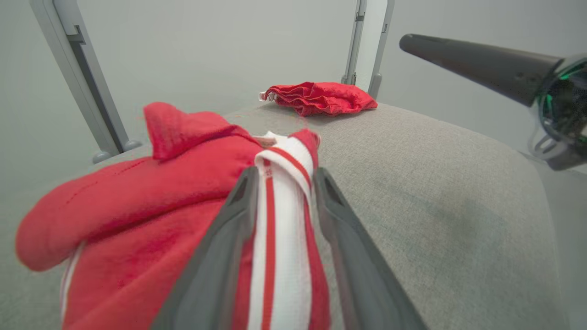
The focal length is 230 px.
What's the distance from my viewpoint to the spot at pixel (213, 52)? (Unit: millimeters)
It's roughly 608 mm from the lens.
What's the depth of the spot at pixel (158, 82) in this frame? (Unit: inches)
I'd say 21.4 in.
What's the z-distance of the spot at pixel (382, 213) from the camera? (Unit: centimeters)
The camera is 21.8 cm from the spot at pixel (382, 213).
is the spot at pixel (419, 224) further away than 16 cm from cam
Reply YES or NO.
YES
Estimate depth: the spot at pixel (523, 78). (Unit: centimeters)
Approximately 10.2 cm.
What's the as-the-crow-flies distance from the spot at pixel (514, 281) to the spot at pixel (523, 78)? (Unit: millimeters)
Roughly 172 mm.
